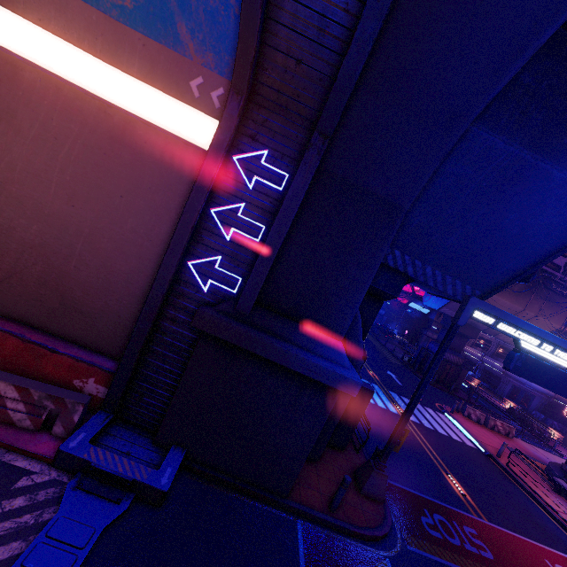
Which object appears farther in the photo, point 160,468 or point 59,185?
point 59,185

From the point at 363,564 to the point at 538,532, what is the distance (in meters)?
10.8

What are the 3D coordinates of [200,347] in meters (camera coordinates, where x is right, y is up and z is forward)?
(-2.09, -1.62, 7.16)

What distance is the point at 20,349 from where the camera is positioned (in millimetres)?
7324

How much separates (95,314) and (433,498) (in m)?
13.8

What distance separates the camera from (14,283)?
7.59 metres

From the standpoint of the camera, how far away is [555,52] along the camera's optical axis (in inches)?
260

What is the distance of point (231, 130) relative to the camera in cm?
668

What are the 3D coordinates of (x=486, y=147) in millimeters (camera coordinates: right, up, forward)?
(5026, 3362, 7008)

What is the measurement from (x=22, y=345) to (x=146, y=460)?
435 centimetres

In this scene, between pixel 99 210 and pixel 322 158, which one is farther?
pixel 99 210

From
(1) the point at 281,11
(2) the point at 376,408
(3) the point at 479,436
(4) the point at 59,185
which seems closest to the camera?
(1) the point at 281,11

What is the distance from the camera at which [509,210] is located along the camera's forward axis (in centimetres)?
792

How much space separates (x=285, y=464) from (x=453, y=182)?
893 cm

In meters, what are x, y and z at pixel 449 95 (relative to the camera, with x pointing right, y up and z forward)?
(3.36, 3.81, 5.73)

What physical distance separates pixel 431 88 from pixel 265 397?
25.9 feet

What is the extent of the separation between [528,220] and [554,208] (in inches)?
22.4

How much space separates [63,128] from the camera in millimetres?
7133

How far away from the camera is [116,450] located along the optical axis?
269 inches

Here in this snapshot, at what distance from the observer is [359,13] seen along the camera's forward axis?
4.96 meters

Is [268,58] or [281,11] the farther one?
[268,58]

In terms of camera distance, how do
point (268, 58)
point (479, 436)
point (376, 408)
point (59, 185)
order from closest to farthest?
1. point (268, 58)
2. point (59, 185)
3. point (376, 408)
4. point (479, 436)

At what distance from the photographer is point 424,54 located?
535 cm
